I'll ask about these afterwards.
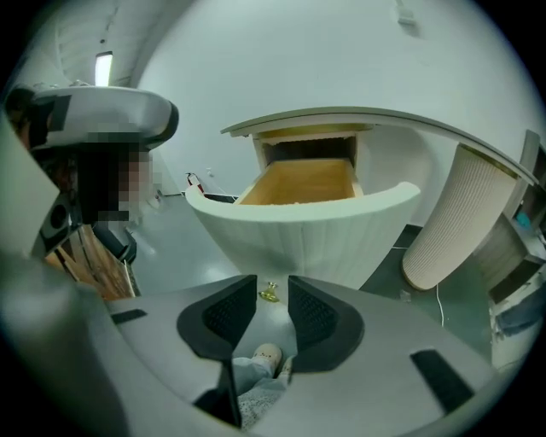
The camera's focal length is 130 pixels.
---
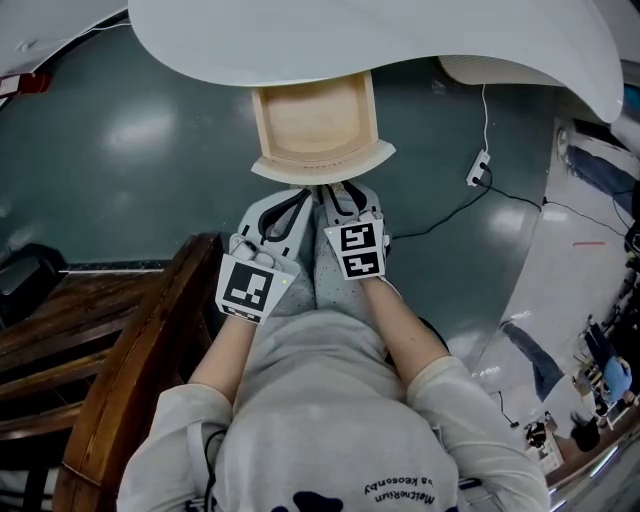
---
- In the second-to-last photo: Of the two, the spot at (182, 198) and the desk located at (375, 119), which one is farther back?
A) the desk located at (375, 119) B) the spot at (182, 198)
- B) the spot at (182, 198)
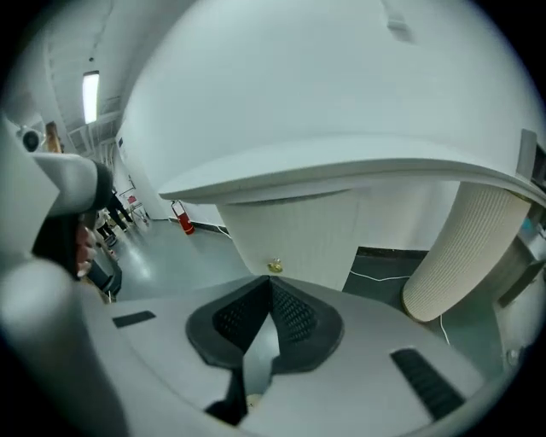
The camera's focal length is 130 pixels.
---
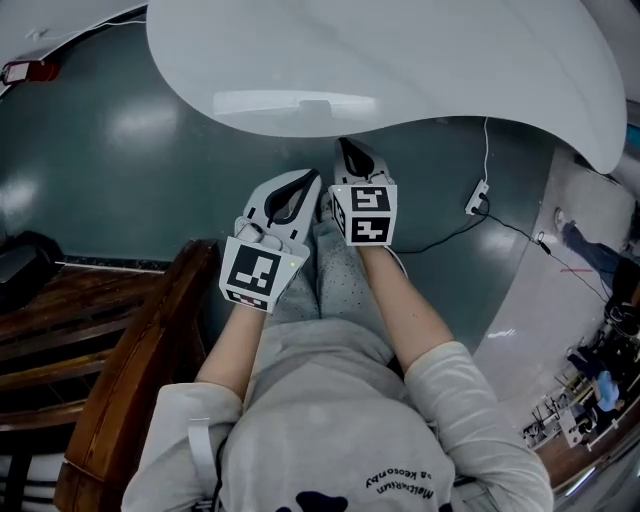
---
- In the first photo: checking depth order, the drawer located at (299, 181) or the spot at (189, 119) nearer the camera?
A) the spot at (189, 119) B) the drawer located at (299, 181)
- B) the drawer located at (299, 181)
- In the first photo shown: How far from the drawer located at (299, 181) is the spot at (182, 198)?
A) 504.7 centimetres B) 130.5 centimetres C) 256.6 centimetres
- C) 256.6 centimetres
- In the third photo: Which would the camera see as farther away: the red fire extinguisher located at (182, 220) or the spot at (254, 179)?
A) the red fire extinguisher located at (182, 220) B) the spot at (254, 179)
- A) the red fire extinguisher located at (182, 220)
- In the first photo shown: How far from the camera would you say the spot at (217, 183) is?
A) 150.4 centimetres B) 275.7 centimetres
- A) 150.4 centimetres
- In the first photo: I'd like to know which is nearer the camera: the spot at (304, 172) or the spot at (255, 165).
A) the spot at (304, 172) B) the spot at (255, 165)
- A) the spot at (304, 172)
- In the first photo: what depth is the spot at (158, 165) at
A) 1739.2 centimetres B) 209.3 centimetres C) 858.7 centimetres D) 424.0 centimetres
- B) 209.3 centimetres
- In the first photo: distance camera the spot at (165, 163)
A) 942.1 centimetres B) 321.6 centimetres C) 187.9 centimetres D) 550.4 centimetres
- C) 187.9 centimetres
